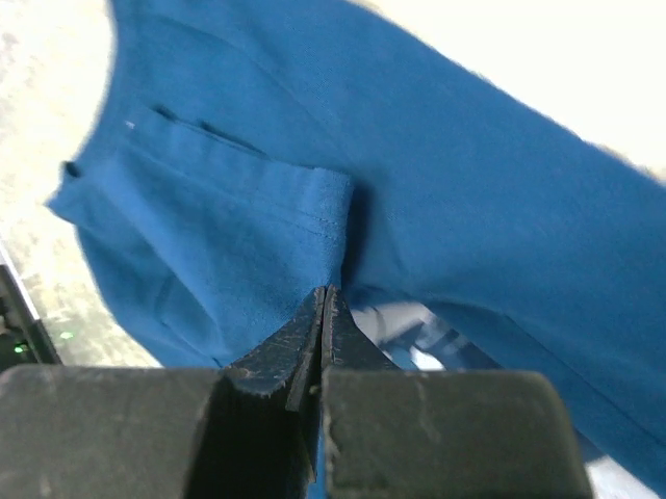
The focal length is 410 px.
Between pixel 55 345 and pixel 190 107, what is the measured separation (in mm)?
320

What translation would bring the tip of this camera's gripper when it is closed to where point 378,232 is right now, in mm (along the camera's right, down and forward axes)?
(20, -25, 16)

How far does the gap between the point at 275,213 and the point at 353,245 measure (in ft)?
0.135

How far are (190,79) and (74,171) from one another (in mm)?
138

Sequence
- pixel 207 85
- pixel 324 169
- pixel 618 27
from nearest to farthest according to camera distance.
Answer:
pixel 618 27 → pixel 324 169 → pixel 207 85

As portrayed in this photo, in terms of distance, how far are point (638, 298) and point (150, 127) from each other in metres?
0.246

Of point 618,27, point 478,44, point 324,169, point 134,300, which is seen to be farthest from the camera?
point 134,300

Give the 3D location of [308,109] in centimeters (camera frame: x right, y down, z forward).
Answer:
(-1.4, -6.0, 17.7)

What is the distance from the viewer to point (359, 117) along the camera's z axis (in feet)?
0.540

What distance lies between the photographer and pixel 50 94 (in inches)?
12.57

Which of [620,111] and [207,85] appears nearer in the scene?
[620,111]

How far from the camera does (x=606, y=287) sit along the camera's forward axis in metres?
0.125

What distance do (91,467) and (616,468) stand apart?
171 mm

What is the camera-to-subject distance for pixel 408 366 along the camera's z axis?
0.589ft

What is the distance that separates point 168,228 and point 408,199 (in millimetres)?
135

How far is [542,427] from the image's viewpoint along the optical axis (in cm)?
3.1

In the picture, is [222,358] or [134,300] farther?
[134,300]

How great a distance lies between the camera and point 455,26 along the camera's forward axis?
0.147 metres

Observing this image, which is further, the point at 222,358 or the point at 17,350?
the point at 17,350

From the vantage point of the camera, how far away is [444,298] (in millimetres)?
153

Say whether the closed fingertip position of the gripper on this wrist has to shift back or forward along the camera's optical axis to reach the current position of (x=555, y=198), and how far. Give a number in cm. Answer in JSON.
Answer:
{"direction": "back", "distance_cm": 1.8}

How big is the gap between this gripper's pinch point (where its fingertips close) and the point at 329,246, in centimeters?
2.7

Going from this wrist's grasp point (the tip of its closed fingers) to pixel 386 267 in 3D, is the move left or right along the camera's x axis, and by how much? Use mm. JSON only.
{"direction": "right", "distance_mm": 24}

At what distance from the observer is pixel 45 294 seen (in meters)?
0.392

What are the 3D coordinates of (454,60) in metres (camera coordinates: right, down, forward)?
(0.041, -0.068, 0.149)

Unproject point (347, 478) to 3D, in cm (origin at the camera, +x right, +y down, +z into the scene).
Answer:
(0.0, 1.7, 2.9)

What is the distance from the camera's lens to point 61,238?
35.0cm
